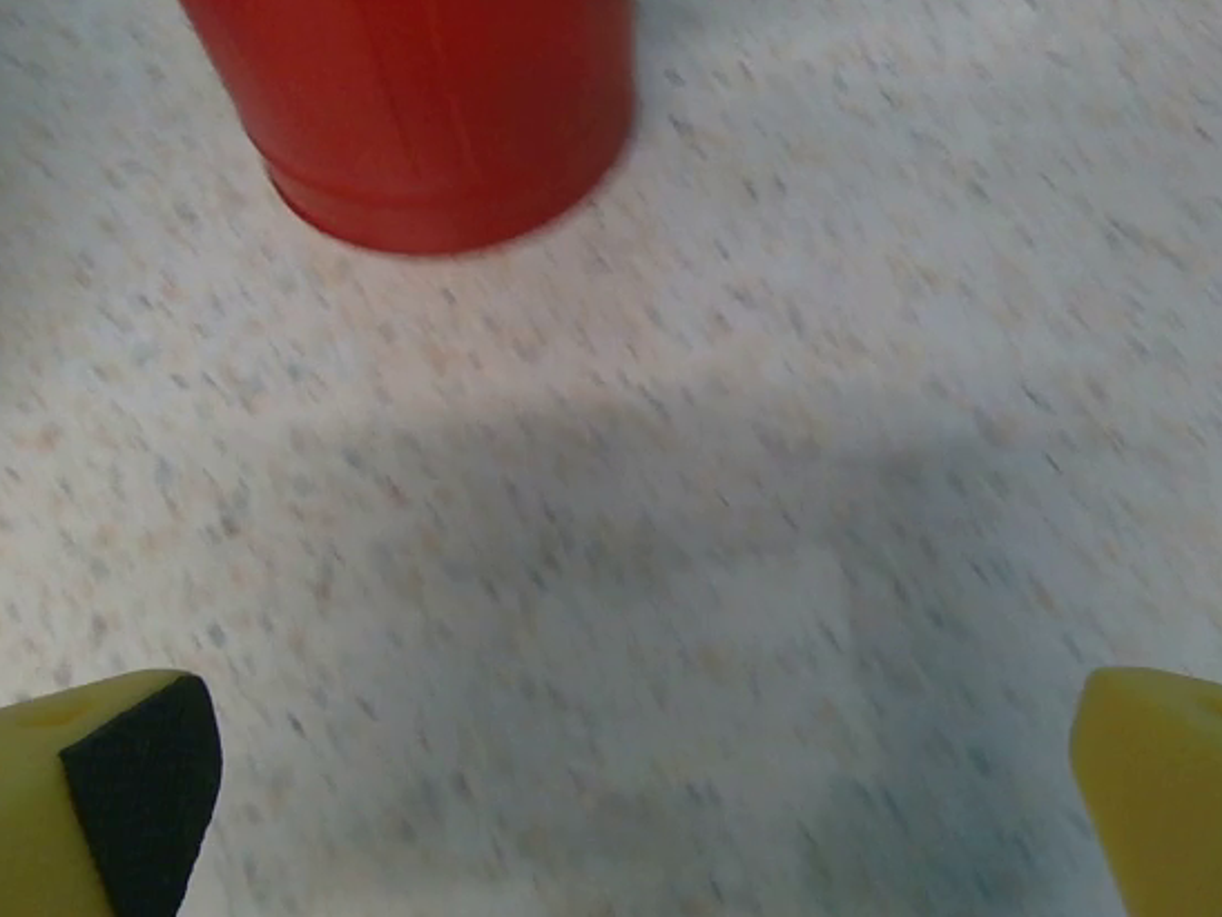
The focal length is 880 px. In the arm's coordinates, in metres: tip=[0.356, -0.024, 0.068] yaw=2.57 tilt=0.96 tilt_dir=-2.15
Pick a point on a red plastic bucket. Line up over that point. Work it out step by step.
Red plastic bucket: pixel (411, 12)
Spot straight below the gripper: (633, 769)
Gap right in the picture ≈ -0.035 m
Gap up in the picture ≈ 0.104 m
Picture right, in the arm's axes = (cos(yaw), sin(yaw)) = (cos(2.57), sin(2.57)) = (-0.841, 0.541)
Picture up, in the arm's axes = (-sin(yaw), cos(yaw)) = (-0.541, -0.841)
Move = gap right · picture right + gap up · picture up = -0.035 · (-0.841, 0.541) + 0.104 · (-0.541, -0.841) = (-0.027, -0.106) m
Goal = tip + move = (0.356, -0.024) + (-0.027, -0.106) = (0.329, -0.130) m
Distance to move = √((-0.027)² + (-0.106)²) = 0.109 m
Lined up before the move (within 0.02 m)? 0.109 ≥ 0.02, so no
